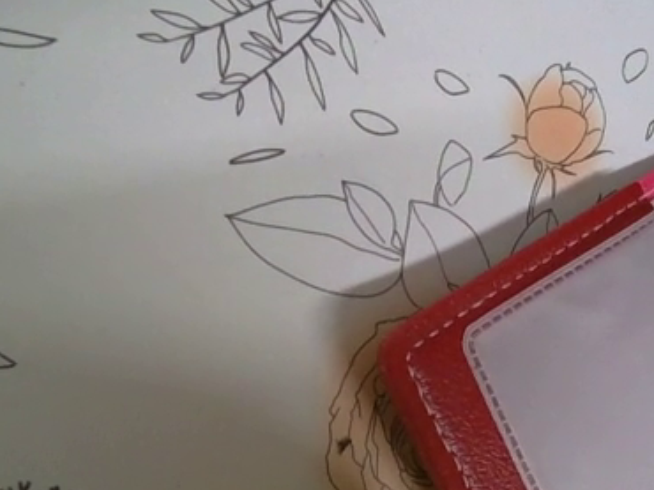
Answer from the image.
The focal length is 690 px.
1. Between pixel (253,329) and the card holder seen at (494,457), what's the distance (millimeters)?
It comes to 38 mm.
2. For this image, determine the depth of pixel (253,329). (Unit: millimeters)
Approximately 93 mm.
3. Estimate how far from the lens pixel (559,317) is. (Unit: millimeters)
Pixel (559,317) sits about 100 mm away.
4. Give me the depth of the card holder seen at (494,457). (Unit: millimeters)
The camera is 92 mm from the card holder seen at (494,457).
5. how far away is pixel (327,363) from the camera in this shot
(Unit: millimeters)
About 95 mm from the camera.
